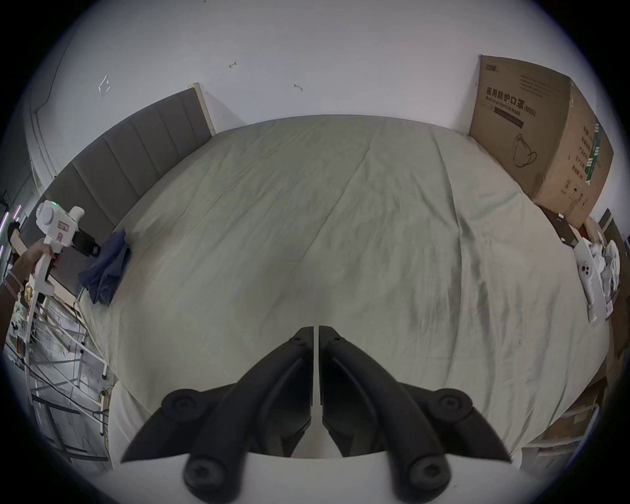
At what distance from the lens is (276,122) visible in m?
0.77

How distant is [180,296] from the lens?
9.30 inches

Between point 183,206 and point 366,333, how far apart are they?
1.608 ft

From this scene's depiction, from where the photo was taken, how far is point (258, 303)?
0.22 metres

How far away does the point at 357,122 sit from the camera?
0.65 metres

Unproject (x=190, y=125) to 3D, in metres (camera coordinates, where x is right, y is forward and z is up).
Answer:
(-0.672, 0.704, 0.688)

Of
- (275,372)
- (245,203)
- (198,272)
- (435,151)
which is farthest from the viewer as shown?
(435,151)

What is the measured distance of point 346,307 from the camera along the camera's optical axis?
208 mm

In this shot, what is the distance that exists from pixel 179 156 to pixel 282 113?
0.59 metres

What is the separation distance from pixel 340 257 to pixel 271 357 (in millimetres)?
189

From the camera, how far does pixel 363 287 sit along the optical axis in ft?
0.72

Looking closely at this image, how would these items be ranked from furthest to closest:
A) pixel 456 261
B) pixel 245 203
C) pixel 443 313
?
1. pixel 245 203
2. pixel 456 261
3. pixel 443 313

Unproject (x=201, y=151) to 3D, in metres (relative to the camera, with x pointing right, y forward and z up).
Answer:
(-0.537, 0.697, 0.480)

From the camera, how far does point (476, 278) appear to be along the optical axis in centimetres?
20.1

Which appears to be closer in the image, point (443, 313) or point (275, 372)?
point (275, 372)

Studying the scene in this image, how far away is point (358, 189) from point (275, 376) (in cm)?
34.2

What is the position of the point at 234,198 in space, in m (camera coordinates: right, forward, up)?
(-0.176, 0.372, 0.118)

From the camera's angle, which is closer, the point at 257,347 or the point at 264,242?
the point at 257,347

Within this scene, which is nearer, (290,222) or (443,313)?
(443,313)

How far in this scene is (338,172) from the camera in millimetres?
385

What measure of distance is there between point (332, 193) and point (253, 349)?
0.946 feet

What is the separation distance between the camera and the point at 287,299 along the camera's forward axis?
222mm

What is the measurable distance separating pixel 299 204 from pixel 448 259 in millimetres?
263
